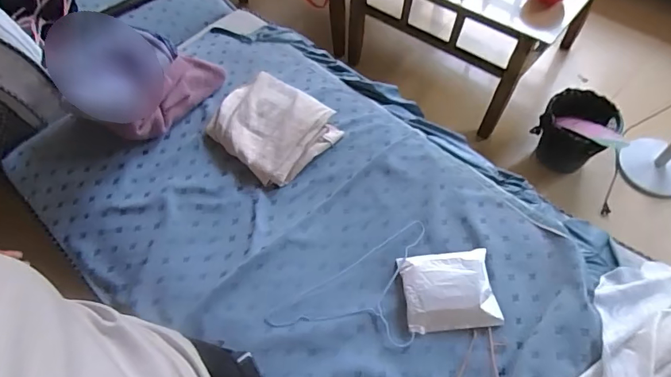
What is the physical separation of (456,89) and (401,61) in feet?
0.97

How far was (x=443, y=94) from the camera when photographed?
201.9 centimetres

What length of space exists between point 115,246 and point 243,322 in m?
0.38

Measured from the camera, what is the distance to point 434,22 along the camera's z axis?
7.510ft

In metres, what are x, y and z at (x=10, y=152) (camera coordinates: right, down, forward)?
(-0.931, -0.103, 1.267)

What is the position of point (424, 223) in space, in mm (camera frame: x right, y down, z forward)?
(209, 81, 1034)

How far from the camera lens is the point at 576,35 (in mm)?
2057

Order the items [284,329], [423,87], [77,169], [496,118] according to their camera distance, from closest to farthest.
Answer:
[284,329], [77,169], [496,118], [423,87]

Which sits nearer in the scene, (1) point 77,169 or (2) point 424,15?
(1) point 77,169

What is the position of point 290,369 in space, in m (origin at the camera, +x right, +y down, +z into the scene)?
(-0.088, 0.352, 0.859)

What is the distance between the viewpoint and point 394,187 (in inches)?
43.22

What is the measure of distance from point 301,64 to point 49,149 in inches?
30.84

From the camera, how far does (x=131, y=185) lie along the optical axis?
115.6cm

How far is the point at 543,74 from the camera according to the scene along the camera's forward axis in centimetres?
207.0

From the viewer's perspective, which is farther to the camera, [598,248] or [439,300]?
[598,248]

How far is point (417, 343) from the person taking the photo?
35.23 inches

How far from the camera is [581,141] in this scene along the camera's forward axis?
1.48 metres

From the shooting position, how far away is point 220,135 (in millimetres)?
1200

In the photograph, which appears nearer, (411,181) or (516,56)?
(411,181)

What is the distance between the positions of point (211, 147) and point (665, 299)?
111.5 cm

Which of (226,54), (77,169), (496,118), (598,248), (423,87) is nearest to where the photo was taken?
(598,248)

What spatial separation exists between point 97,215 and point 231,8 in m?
0.95

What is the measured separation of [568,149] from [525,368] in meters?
1.05
